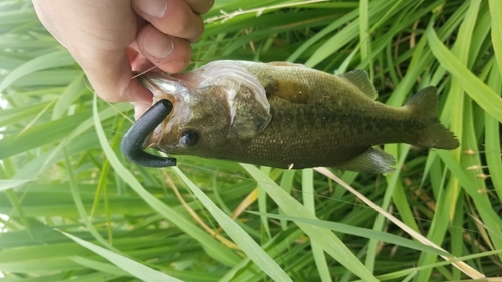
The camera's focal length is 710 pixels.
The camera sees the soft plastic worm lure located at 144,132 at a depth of 38.5 centimeters.
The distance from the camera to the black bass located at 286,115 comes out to 44.7 centimeters.
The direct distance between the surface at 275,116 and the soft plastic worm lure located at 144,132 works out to 9.5 centimeters.
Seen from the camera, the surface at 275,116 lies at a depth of 44.4 centimeters.
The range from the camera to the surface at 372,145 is 48.8 centimeters.
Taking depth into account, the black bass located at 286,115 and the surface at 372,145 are 7.6 centimeters apart.
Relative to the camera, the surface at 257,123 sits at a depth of 43.2 centimeters.
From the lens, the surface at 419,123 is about 49.0 centimeters away.
